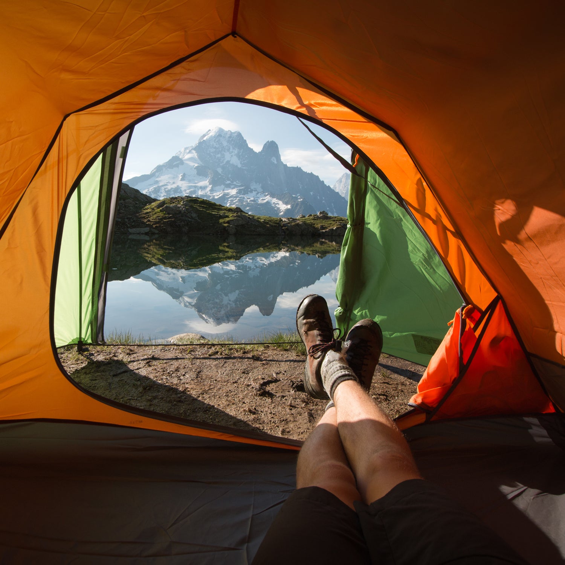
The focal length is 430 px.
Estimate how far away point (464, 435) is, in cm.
95.7
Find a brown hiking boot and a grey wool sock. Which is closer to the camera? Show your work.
Brown hiking boot: at (315, 341), depth: about 114.3 cm
Grey wool sock: at (335, 371), depth: about 97.3 cm
Comparison: 97.3 < 114.3
Answer: grey wool sock
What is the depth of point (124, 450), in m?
0.914
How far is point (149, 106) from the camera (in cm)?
102.2
